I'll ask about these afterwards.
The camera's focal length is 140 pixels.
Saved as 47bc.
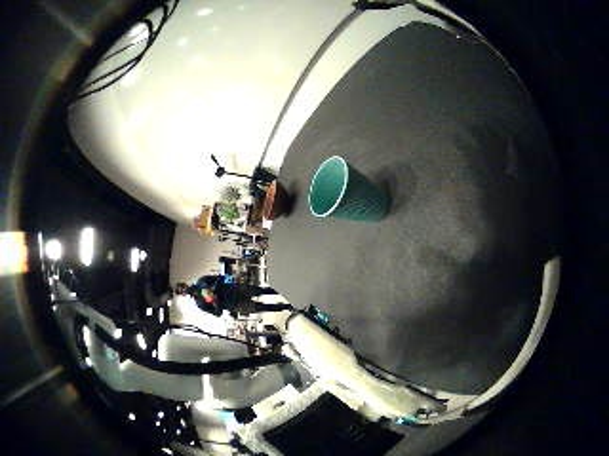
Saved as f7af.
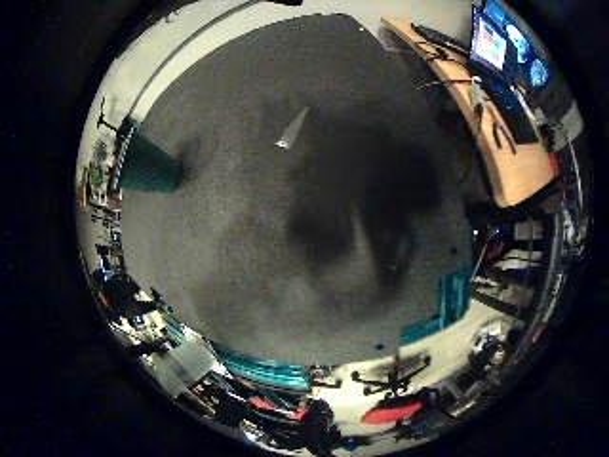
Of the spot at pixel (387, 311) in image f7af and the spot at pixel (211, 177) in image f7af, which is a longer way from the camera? the spot at pixel (211, 177) in image f7af
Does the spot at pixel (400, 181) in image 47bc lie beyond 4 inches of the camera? yes
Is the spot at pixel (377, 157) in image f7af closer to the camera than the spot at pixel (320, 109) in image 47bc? yes
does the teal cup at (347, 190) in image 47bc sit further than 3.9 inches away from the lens yes
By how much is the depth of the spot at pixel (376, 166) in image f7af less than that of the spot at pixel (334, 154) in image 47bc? 9.7 inches
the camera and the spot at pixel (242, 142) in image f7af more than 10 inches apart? no
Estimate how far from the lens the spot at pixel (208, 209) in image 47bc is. 99.0 inches
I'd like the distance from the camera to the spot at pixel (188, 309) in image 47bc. 163.1 inches
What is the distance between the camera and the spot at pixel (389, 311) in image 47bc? 6.7 inches
